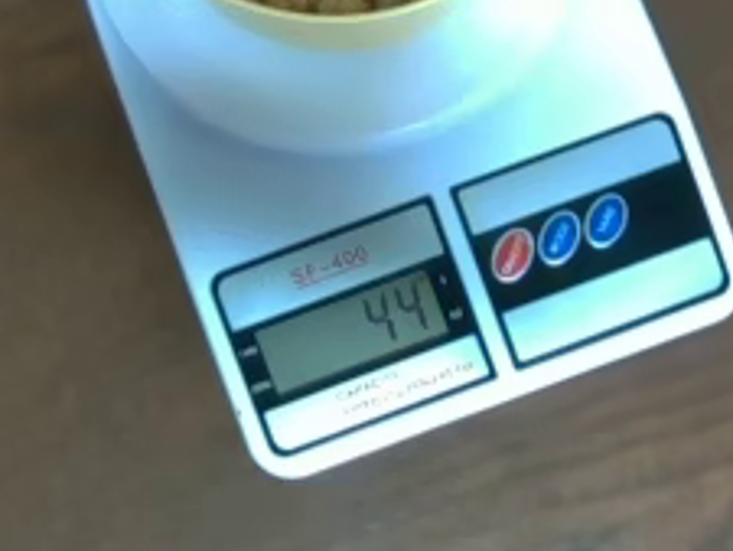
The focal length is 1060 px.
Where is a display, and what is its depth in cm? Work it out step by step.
Pixel: (382, 317)
Endpoints: (267, 362), (439, 300)
Span in pixels = √((439 - 267)² + (362 - 300)²) = 183 px
Physical span ≈ 5.2 cm
Distance = focal length × physical span / span in pixels = 1060 × 5.2 / 183 = 30.1 cm
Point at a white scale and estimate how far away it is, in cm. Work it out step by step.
Pixel: (441, 200)
Endpoints: (155, 186), (638, 10)
Span in pixels = √((638 - 155)² + (186 - 10)²) = 514 px
Physical span ≈ 14.9 cm
Distance = focal length × physical span / span in pixels = 1060 × 14.9 / 514 = 30.7 cm
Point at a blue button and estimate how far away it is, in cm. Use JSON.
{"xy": [607, 213], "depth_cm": 30.4}
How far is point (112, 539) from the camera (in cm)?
31.5
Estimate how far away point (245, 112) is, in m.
0.289
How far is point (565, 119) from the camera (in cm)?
30.4
